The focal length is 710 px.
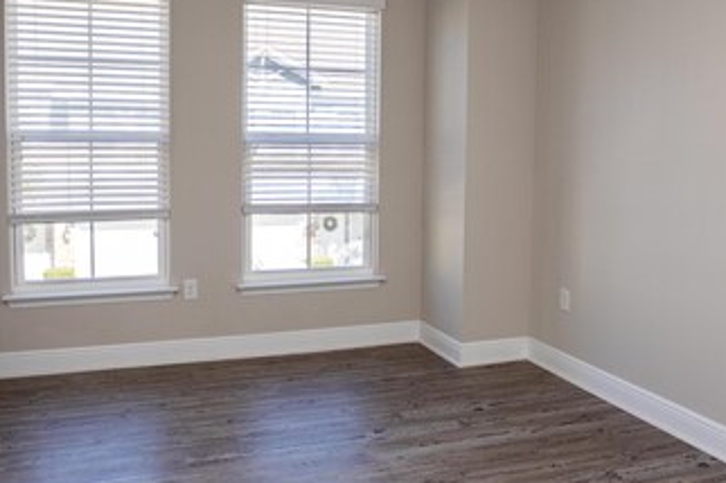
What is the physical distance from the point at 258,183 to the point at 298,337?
1.00 meters

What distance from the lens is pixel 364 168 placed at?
457cm

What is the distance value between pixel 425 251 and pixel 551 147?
1.08 m

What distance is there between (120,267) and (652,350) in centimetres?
293

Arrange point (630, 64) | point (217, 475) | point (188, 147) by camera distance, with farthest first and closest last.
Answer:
point (188, 147) → point (630, 64) → point (217, 475)

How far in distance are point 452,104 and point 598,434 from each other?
2.02m

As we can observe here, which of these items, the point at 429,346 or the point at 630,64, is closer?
the point at 630,64

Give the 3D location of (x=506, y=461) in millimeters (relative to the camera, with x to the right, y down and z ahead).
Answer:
(605, 923, 3069)

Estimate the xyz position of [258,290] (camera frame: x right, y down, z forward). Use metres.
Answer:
(-0.65, 0.29, 4.38)

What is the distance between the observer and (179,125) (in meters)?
4.10

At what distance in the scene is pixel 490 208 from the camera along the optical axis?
423 centimetres

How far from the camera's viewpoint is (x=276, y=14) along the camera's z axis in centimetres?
422

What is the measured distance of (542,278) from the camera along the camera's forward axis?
14.1ft

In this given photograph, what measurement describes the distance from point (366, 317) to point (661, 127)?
2187 millimetres

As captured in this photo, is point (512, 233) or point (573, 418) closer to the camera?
point (573, 418)

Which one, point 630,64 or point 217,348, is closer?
point 630,64

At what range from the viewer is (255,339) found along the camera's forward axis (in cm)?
442

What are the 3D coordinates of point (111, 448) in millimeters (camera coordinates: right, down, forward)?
(-1090, 885, 3107)

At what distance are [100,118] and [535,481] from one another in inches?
116

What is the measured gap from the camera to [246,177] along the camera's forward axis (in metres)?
4.30

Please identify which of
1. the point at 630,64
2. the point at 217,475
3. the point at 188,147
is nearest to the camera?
the point at 217,475

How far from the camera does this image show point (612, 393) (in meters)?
3.75

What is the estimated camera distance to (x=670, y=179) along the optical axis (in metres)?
3.30
